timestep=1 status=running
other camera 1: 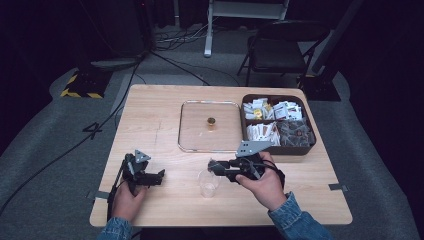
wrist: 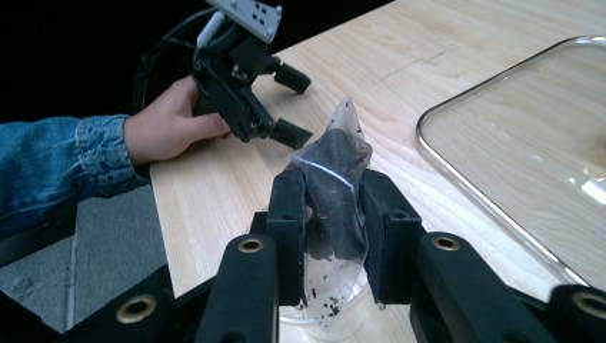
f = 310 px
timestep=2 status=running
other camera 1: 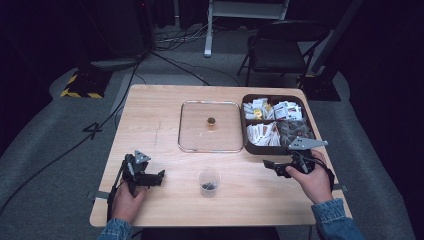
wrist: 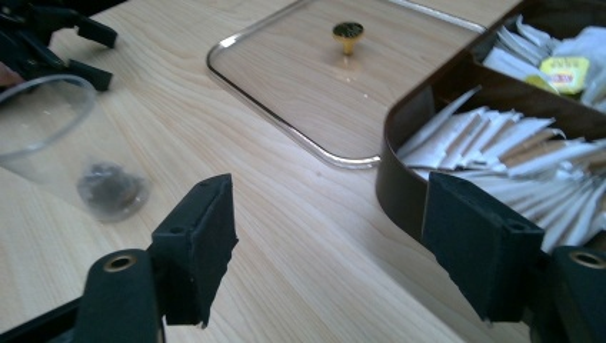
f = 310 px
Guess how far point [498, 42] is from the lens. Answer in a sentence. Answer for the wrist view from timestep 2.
I'd say 25.4 centimetres.

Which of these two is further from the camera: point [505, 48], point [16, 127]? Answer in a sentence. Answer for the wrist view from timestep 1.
It would be point [505, 48].

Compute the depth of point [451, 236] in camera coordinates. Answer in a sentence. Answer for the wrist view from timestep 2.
Point [451, 236] sits about 8.5 centimetres away.

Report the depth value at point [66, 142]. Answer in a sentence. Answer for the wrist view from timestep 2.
I'd estimate 17.4 centimetres.

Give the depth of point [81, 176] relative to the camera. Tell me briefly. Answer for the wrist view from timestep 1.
31.9 centimetres or so.

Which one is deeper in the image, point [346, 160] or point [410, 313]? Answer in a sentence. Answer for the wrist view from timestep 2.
The farther one is point [346, 160].

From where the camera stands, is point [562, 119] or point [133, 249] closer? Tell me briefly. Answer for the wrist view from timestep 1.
Going with point [562, 119].

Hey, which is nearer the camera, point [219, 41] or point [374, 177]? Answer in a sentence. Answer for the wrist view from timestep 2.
It looks like point [374, 177] is nearer.

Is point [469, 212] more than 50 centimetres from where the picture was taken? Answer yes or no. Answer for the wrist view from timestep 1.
no

